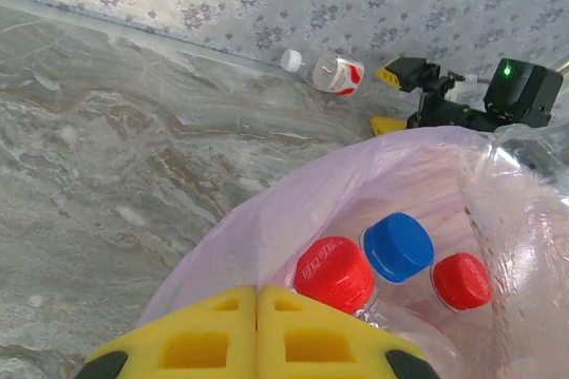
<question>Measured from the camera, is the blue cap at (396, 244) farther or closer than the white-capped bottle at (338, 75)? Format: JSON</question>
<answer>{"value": "closer"}</answer>
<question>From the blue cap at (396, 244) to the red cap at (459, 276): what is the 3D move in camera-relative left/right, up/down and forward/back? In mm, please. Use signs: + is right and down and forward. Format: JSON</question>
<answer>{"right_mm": 27, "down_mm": 14, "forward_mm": 1}</answer>
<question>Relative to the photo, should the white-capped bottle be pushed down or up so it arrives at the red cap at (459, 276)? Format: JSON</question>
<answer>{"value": "down"}</answer>
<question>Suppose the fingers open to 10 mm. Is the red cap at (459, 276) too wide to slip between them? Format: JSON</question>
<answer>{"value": true}</answer>
